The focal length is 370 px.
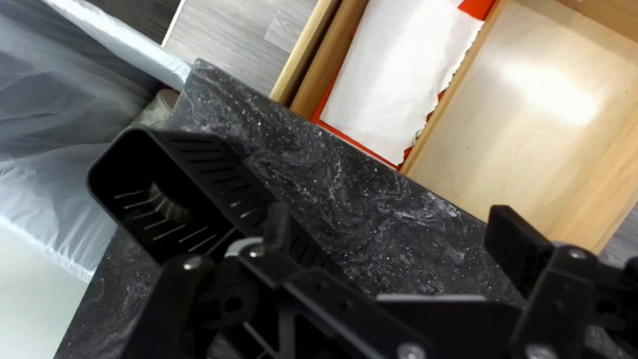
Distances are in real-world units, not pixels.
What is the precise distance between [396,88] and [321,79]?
0.304 feet

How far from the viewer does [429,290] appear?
0.33m

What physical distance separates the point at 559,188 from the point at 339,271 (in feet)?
1.02

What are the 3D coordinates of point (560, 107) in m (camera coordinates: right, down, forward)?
(0.289, -0.088, 0.443)

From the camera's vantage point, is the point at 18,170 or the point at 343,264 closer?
the point at 343,264

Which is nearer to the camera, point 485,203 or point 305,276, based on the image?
point 305,276

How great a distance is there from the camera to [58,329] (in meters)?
0.72

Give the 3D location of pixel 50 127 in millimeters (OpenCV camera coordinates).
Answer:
(-527, -103, 710)

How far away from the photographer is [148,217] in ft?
0.88

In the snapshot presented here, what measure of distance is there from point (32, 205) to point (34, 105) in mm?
199

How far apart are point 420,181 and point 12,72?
682 millimetres

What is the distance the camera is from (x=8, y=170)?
2.035ft

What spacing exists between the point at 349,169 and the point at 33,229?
1.783 ft

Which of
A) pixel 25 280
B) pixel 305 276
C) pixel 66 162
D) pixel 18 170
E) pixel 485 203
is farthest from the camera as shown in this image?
pixel 25 280

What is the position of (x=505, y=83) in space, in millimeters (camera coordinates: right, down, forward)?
(225, -119, 448)

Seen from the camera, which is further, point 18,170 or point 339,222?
point 18,170

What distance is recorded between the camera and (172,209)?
281mm

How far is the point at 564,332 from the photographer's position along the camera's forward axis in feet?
0.24

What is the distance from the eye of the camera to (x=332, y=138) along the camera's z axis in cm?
32.8

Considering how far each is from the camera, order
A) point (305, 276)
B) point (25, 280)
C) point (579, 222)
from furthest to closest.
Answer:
point (25, 280), point (579, 222), point (305, 276)

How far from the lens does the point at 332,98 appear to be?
1.509 ft

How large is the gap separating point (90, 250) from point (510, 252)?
637 mm

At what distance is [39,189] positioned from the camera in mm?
620
